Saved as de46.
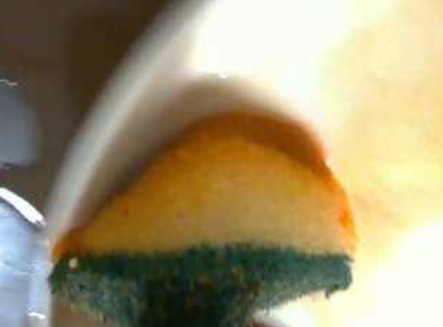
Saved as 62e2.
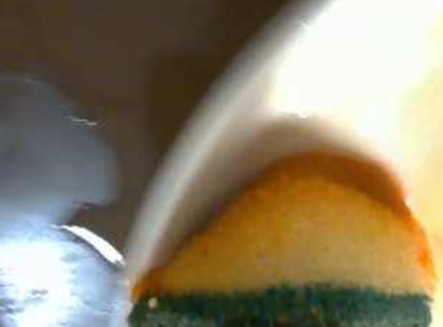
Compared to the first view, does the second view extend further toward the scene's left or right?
Left.
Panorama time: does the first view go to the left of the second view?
No.
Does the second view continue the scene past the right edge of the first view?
No.
